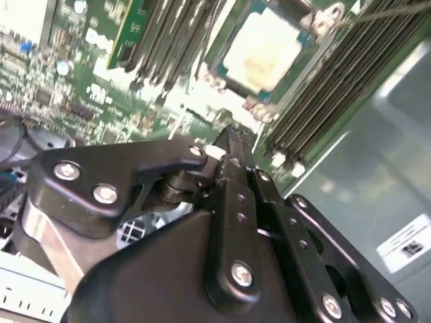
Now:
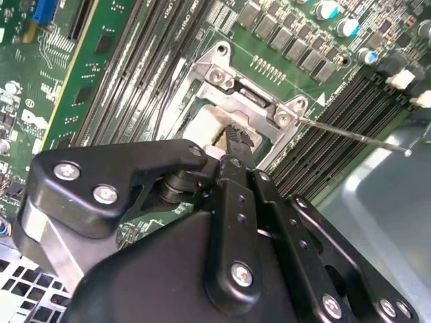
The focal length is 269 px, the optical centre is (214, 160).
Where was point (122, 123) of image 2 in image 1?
[175, 37]
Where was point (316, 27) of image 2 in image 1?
out of view
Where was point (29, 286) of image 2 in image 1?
hidden
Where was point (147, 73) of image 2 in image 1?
out of view
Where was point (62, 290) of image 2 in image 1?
hidden
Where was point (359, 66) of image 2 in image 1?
out of view
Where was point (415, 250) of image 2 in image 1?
out of view
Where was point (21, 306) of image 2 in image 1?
hidden
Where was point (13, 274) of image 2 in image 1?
hidden
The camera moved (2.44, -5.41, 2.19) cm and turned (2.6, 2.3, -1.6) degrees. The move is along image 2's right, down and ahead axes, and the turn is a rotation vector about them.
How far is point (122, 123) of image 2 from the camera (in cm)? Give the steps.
In image 1: (175, 37)
Lens distortion: small
Without the rotation = (175, 37) rotated by (-2.6, -2.3, 1.6) degrees = (168, 50)
Parallax in y = 50 - 123 = -73 px
Pixels from centre = 50 - 160 = -110 px
Depth = (focal length × move down - pixels from centre × move ahead) / parallax = (269 × (-5.41) - (-110) × 2.19) / (-73) = (-1455.29 - (-240.9)) / (-73) = -1214.39 / (-73) = 16.6 cm
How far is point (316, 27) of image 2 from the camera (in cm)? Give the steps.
In image 1: out of view, so can't triangulate
Depth by eye ≈ 13.9 cm
